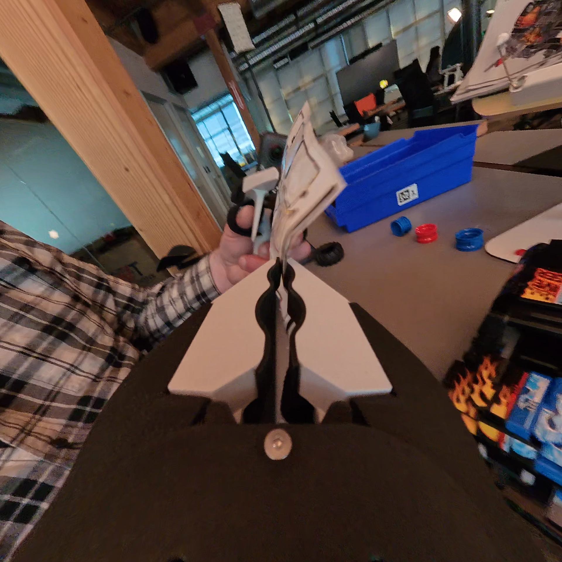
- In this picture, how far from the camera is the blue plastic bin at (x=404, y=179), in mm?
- about 470 millimetres
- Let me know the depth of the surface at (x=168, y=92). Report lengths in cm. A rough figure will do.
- about 469 centimetres
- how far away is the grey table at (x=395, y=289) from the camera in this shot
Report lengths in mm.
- about 328 millimetres
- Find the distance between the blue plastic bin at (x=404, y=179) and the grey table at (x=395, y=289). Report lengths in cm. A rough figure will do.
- about 27 centimetres
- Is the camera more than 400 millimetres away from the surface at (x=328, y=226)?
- yes
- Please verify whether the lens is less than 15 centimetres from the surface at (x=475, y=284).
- no
